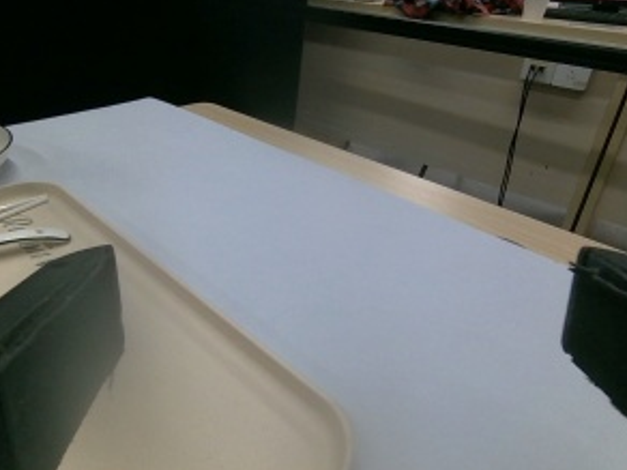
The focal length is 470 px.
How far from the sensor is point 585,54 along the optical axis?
37.82 inches

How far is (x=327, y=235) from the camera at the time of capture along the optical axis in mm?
388

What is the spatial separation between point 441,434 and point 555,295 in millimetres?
161

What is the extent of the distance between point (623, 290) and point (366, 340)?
220 millimetres

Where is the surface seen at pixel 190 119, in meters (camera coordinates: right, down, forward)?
(-0.167, -0.157, 0.624)

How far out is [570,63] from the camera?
98.1 cm

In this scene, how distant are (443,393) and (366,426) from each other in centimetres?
4.9

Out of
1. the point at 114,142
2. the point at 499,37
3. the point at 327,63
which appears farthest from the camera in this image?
the point at 327,63

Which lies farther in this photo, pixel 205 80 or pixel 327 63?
pixel 327 63

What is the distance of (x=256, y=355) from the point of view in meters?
0.26

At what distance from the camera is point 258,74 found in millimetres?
1277

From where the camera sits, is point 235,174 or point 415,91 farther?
point 415,91

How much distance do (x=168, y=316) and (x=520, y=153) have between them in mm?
1434

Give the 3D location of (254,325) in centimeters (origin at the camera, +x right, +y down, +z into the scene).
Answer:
(-3.7, 5.6, 29.0)

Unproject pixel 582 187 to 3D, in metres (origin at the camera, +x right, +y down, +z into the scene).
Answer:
(0.800, -0.141, 1.403)

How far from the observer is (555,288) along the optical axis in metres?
0.34

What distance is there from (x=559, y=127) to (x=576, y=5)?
1.401 feet

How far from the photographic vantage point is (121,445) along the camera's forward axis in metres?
0.21

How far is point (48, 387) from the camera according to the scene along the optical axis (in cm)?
6.4

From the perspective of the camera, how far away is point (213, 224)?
0.39 metres

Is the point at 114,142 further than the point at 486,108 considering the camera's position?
No

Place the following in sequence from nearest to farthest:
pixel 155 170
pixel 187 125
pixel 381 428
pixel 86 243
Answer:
pixel 381 428 < pixel 86 243 < pixel 155 170 < pixel 187 125

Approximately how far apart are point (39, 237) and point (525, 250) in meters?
0.38
